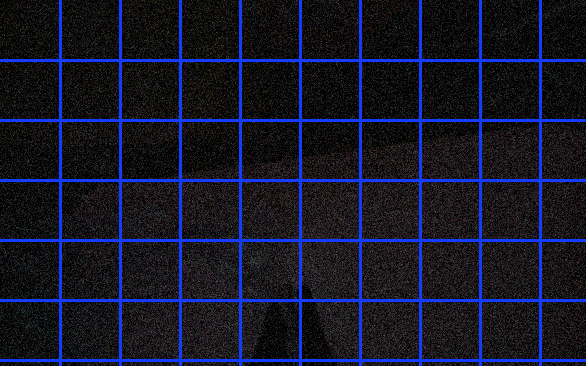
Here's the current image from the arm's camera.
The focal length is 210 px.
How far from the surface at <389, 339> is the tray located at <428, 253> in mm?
75 millimetres

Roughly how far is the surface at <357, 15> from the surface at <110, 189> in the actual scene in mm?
222 millimetres

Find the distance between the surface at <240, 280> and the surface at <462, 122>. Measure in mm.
205 millimetres

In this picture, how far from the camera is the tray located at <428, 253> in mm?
160 millimetres

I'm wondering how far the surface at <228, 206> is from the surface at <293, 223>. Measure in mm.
52 millimetres

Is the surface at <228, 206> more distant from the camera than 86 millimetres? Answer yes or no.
yes

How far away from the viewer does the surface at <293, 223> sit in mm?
162 millimetres

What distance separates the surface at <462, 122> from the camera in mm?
152 millimetres

